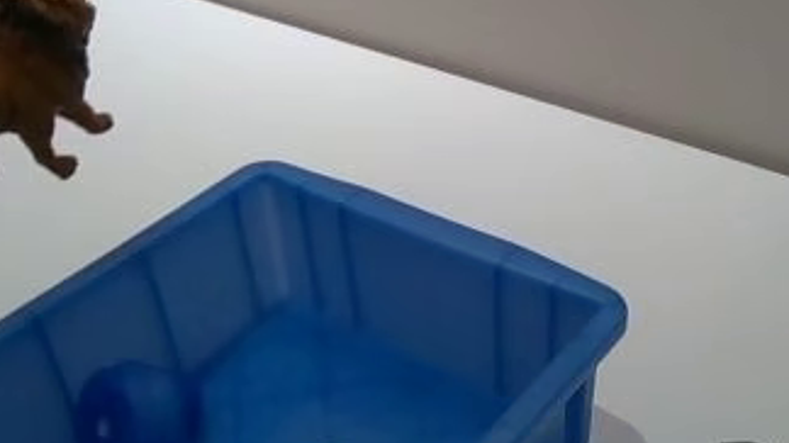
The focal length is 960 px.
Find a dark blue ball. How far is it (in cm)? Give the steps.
Location: (137, 412)
Edge pixels: (79, 436), (198, 436)
Size in pixels = 198 − 79 = 119 px
Physical size ≈ 4.1 cm
Distance from the camera = focal length × physical size ÷ size in pixels = 960 × 4.1 ÷ 119 = 33.1 cm
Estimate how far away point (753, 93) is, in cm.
51.7
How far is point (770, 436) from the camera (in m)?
0.372
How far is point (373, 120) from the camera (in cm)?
57.7
